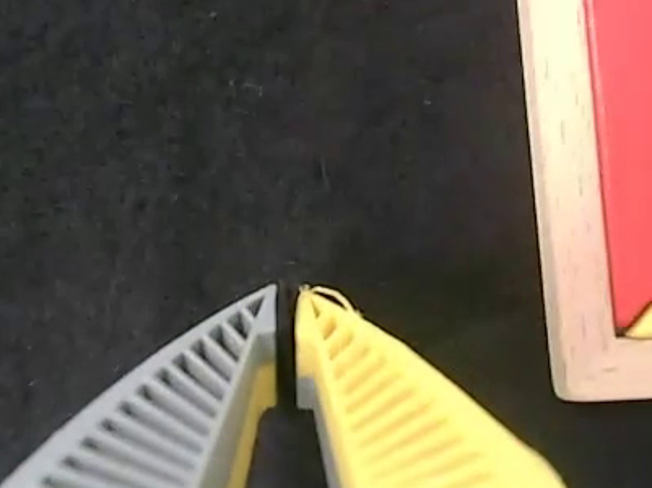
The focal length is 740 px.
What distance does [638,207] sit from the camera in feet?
0.440

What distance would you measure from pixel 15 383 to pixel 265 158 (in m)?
0.064

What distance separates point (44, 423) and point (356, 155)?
3.07 inches

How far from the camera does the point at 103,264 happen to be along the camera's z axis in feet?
0.469

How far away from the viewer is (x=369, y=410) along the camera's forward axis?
10.0 cm

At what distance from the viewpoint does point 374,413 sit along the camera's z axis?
99 mm

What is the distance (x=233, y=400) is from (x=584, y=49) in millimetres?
90

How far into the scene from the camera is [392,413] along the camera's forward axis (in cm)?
9.9

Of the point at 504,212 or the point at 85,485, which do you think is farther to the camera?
the point at 504,212

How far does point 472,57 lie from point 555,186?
2.9 cm

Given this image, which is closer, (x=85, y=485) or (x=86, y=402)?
(x=85, y=485)

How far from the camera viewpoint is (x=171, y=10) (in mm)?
143

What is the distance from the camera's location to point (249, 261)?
0.141 metres

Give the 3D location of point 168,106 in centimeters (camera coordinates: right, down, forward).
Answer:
(-3.1, -2.7, 14.3)

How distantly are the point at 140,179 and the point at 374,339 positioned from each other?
0.192 feet

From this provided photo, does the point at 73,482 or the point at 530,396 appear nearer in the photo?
the point at 73,482

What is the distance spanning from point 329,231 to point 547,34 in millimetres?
55

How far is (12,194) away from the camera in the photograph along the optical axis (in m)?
0.144

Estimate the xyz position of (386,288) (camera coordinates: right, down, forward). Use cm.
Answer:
(1.1, 0.8, 13.9)

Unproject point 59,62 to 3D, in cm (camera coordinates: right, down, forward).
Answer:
(-5.3, -3.6, 14.4)

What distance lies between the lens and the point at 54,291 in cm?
14.3
